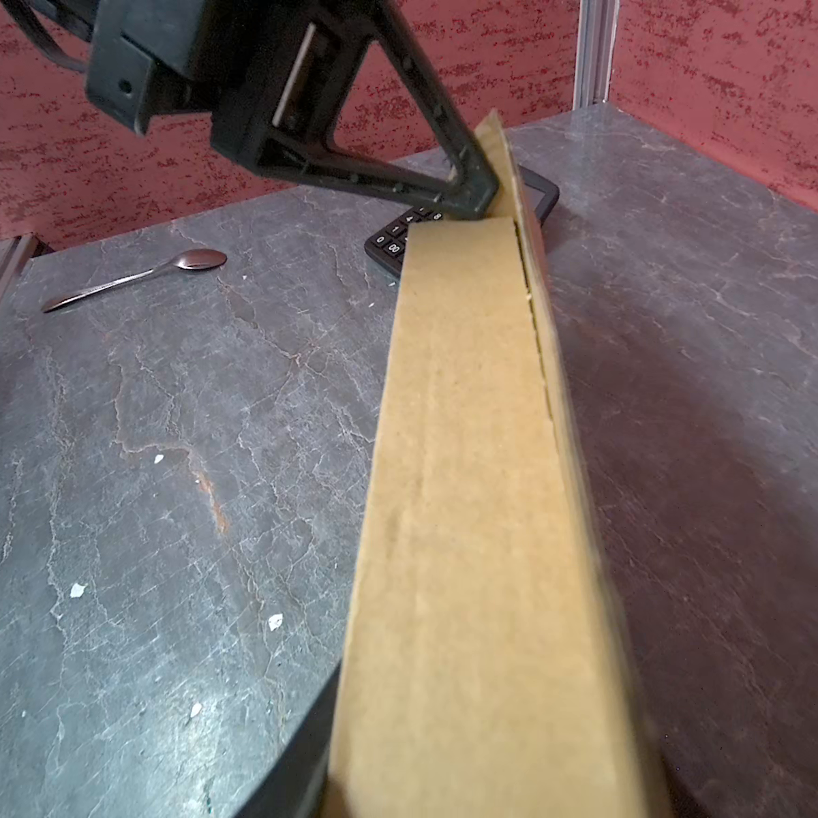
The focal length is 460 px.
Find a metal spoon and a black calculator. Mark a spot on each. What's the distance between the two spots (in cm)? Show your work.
Metal spoon: at (201, 260), depth ≈ 44.4 cm
Black calculator: at (387, 243), depth ≈ 41.1 cm
Difference across the image ≈ 18.5 cm
Depth difference = 44.4 − 41.1 = 3.3 cm
Distance = √(difference across the image² + depth difference²) = √(18.5² + 3.3²) = 18.8 cm
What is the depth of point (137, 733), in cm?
20.1
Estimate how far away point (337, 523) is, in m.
0.257
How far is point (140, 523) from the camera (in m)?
0.269
